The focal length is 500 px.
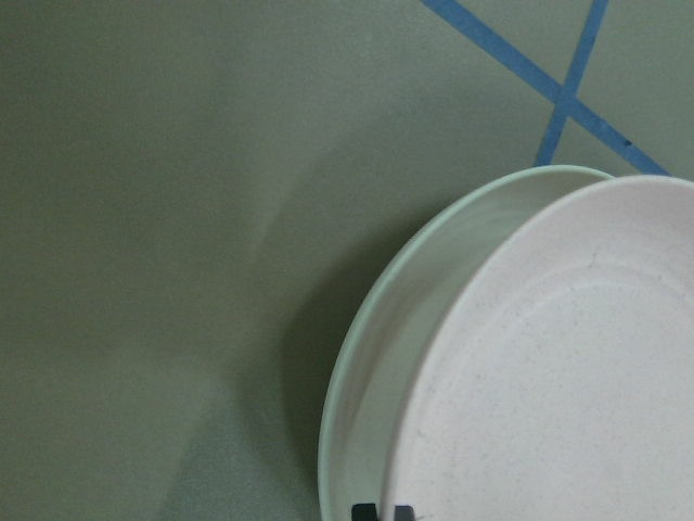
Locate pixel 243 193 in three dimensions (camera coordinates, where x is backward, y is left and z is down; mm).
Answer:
(-182, 38, -25)

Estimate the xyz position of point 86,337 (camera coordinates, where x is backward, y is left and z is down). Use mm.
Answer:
(-166, 86, 24)

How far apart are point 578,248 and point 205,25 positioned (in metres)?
0.16

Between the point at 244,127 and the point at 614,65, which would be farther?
the point at 614,65

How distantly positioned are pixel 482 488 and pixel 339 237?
0.352ft

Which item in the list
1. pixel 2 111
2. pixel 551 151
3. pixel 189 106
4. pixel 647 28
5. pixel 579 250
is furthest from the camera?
pixel 647 28

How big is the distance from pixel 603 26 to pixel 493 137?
0.09 m

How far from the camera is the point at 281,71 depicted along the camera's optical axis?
18.3cm

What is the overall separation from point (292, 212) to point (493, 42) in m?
0.12

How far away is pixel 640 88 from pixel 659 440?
177 mm

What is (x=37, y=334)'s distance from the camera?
16.0cm

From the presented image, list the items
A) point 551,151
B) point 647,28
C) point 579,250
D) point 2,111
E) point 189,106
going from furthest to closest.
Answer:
point 647,28 → point 551,151 → point 579,250 → point 189,106 → point 2,111

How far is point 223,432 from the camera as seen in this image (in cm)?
18.9

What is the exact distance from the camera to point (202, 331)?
0.595 feet

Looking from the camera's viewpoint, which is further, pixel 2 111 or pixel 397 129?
pixel 397 129

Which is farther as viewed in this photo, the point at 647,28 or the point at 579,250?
the point at 647,28

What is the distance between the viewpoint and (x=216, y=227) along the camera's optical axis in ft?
0.59

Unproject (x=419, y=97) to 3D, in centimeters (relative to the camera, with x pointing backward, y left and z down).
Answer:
(-20.8, -3.0, -6.9)

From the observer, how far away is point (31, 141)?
15.3 cm

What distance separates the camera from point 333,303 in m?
0.20

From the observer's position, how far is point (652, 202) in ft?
0.62

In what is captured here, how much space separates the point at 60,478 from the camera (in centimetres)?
16.6

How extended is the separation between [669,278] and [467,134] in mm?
108
